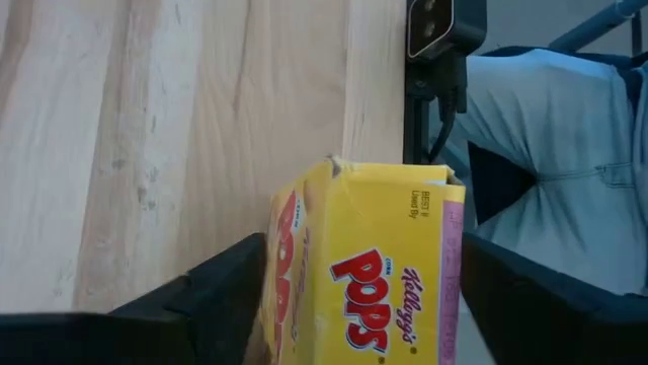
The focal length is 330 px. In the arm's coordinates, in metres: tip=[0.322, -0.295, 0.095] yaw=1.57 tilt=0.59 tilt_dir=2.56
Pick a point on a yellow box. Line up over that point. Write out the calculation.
Yellow box: pixel (360, 300)
Spot straight below the gripper: (357, 243)
Gap right in the image ≈ -0.011 m
Gap up in the image ≈ -0.013 m
Image right, in the arm's axes = (cos(yaw), sin(yaw)) = (cos(1.57), sin(1.57)) = (0.001, 1.000)
Image up, in the arm's axes = (-sin(yaw), cos(yaw)) = (-1.000, 0.001)
Move = gap right × image right + gap up × image up = -0.011 × (0.001, 1.000) + (-0.013) × (-1.000, 0.001) = (0.013, -0.011) m
New position = tip + move = (0.322, -0.295) + (0.013, -0.011) = (0.335, -0.306) m
Distance to move = √(0.013² + (-0.011)²) = 0.017 m
Already lined up (within 0.02 m)? 0.017 < 0.02, so yes
